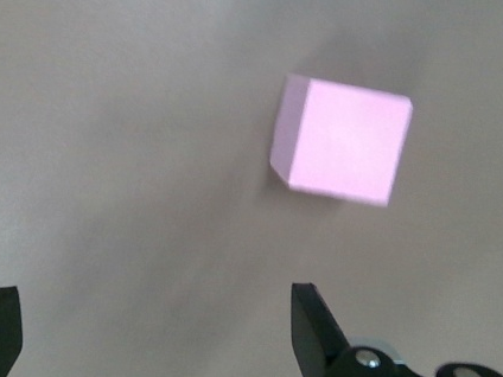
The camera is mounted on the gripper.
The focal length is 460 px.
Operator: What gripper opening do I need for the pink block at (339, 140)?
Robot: Approx. 78 mm.
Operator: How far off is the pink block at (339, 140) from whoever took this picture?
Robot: Approx. 259 mm.
